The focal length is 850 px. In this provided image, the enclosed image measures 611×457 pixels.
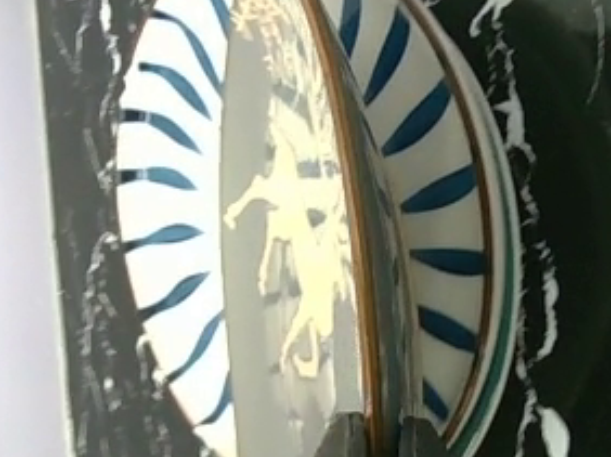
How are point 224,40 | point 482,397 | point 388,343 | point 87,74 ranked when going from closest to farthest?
point 388,343, point 482,397, point 224,40, point 87,74

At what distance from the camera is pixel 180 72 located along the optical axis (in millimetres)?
342

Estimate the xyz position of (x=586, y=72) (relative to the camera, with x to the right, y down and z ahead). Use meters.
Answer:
(0.081, -0.045, 0.242)

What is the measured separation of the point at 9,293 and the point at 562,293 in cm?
43.8

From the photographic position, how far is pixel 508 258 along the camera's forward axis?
0.18 m

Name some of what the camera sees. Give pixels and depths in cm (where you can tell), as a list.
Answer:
- striped plate (440,189): 18.5 cm
- deer plate (289,232)

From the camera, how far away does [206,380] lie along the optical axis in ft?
1.12

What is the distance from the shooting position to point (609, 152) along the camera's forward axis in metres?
0.24

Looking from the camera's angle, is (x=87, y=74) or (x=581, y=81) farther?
(x=87, y=74)

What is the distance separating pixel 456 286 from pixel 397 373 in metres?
0.05

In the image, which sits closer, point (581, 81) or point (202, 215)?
point (581, 81)

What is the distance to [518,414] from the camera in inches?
10.26

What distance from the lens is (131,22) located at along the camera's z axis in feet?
1.45

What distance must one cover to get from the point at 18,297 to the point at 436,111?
46.8cm

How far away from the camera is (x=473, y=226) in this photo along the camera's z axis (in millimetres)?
179

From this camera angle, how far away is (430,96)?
0.620 feet

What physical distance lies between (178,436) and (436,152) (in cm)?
27.9

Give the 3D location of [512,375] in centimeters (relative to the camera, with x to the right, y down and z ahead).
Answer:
(6.6, 4.7, 26.3)
